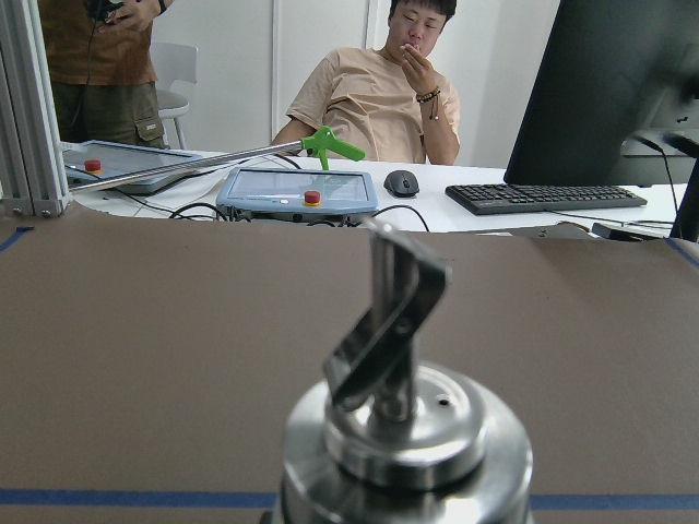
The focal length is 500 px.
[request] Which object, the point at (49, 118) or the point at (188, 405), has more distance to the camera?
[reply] The point at (49, 118).
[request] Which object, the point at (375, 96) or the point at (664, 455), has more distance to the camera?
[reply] The point at (375, 96).
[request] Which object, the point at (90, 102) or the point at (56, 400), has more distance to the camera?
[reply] The point at (90, 102).
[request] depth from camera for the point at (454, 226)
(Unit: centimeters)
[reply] Approx. 94.9 centimeters.
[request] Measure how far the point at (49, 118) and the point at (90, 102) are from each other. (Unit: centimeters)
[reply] Approx. 106.3 centimeters.
